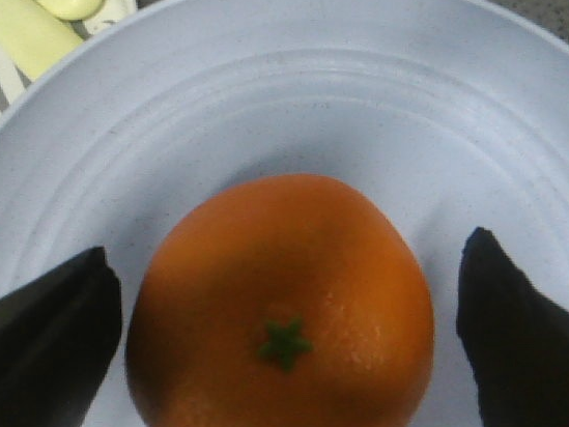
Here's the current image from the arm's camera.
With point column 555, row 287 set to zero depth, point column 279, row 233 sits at -50 mm.
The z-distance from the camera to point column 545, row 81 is 152 mm.
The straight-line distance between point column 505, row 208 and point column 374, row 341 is 84 mm.
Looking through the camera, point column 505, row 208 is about 162 mm away.
